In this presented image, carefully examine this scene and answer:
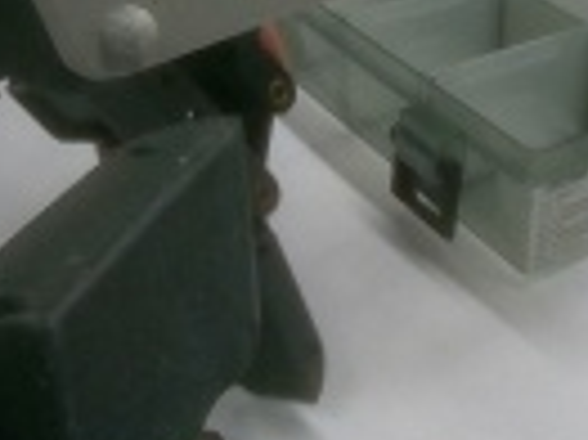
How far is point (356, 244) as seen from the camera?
0.277 meters

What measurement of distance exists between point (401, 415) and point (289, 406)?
0.026 m

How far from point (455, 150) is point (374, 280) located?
4.1cm

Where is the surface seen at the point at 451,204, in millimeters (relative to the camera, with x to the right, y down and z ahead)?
(42, -4, 261)

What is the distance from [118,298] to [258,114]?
133mm

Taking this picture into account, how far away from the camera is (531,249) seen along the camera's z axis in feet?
0.812

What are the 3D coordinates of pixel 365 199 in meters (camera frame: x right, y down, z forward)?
(0.022, -0.006, 0.294)

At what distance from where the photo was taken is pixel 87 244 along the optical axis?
0.079m

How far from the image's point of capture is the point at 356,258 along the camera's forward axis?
0.272 meters

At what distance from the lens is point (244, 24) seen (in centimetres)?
13.0

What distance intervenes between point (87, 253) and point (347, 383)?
16.6 centimetres

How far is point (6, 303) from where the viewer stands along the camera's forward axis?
7.3cm

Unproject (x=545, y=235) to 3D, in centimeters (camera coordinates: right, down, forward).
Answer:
(6.4, 0.5, 24.7)

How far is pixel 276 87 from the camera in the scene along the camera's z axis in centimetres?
21.1

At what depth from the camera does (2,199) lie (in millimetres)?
309

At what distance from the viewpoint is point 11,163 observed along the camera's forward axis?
325mm

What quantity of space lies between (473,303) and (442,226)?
24 millimetres

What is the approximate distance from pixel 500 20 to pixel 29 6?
224mm
